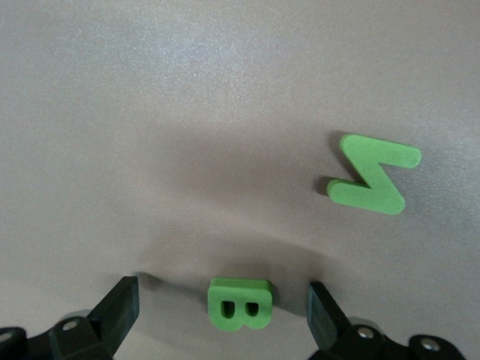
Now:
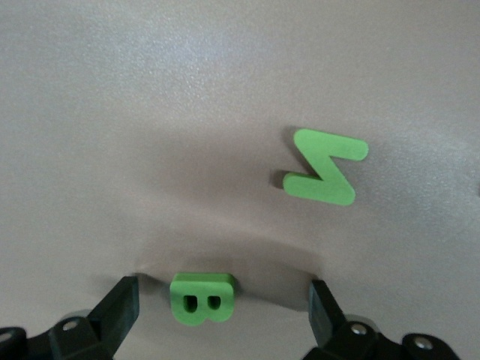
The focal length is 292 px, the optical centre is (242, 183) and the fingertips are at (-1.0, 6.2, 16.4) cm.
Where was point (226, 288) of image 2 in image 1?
[265, 295]
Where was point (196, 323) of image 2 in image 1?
[233, 329]
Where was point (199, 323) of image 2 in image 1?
[235, 329]
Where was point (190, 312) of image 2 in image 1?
[227, 318]
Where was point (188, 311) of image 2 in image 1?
[225, 317]
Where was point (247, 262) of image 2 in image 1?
[286, 270]
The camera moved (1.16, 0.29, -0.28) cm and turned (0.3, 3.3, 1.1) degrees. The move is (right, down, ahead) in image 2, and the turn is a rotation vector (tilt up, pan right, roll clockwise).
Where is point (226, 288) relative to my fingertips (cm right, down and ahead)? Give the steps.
Match in image 1: (265, 295)
Lens distortion: small
Without the rotation = (265, 295) rotated by (-0.3, -3.3, -1.1) degrees = (250, 296)
Parallax in x = 250 - 226 = 24 px
Pixels from centre = 250 - 242 = 8 px
Depth = (focal length * move right - pixels from centre * move ahead) / parallax = (292 * 1.16 - 8 * (-0.28)) / 24 = (338.72 - (-2.24)) / 24 = 340.96 / 24 = 14.2 cm
Right of the camera = (x - centre x) * depth / focal length = (226 - 242) * 14.2 / 292 = -0.8 cm
Down from the camera = (y - centre y) * depth / focal length = (288 - 183) * 14.2 / 292 = 5.1 cm
From the fingertips = (right, down, depth) - fingertips = (-0.8, 5.1, 14.2) - (-1.0, 6.2, 16.4) = (0.2, -1.1, -2.2) cm
If I closed now, would that point be between the fingertips? maybe
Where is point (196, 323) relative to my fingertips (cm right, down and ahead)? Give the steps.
Match in image 1: (233, 329)
Lens distortion: small
Without the rotation = (233, 329) rotated by (-0.3, -3.3, -1.1) degrees = (219, 332)
Parallax in x = 219 - 196 = 23 px
Pixels from centre = 219 - 242 = -23 px
Depth = (focal length * move right - pixels from centre * move ahead) / parallax = (292 * 1.16 - (-23) * (-0.28)) / 23 = (338.72 - 6.44) / 23 = 332.28 / 23 = 14.4 cm
Right of the camera = (x - centre x) * depth / focal length = (196 - 242) * 14.4 / 292 = -2.3 cm
Down from the camera = (y - centre y) * depth / focal length = (323 - 183) * 14.4 / 292 = 6.9 cm
From the fingertips = (right, down, depth) - fingertips = (-2.3, 6.9, 14.4) - (-1.0, 6.2, 16.4) = (-1.3, 0.7, -2.0) cm
If I closed now, would that point be between the fingertips? yes
